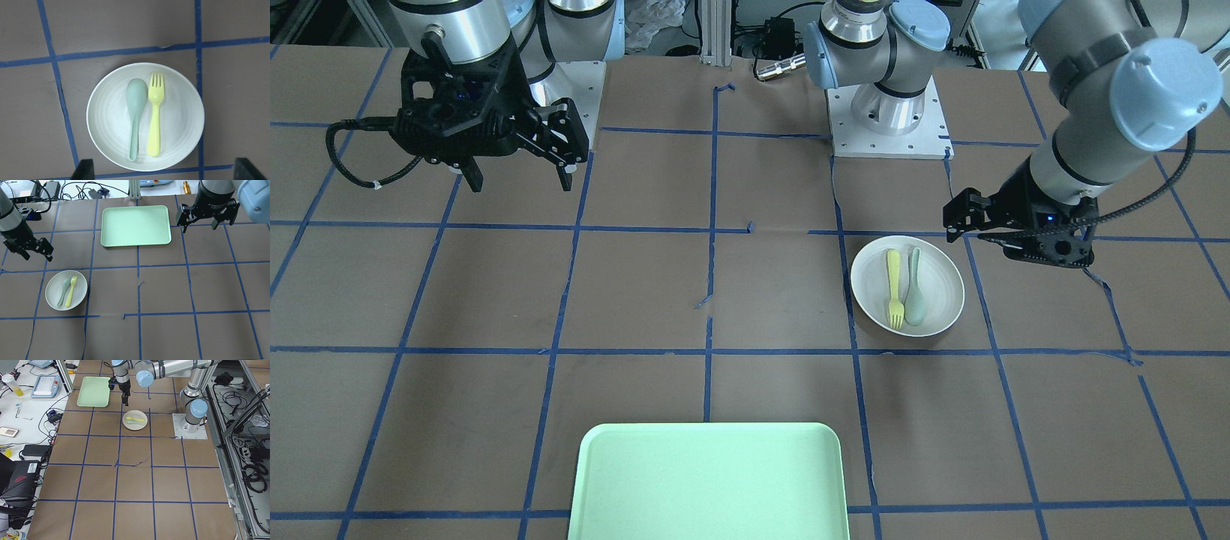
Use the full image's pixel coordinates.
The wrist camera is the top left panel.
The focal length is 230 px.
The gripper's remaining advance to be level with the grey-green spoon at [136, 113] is twenty-four centimetres.
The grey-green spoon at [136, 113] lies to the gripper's left.
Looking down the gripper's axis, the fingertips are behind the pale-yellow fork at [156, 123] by twenty-five centimetres.
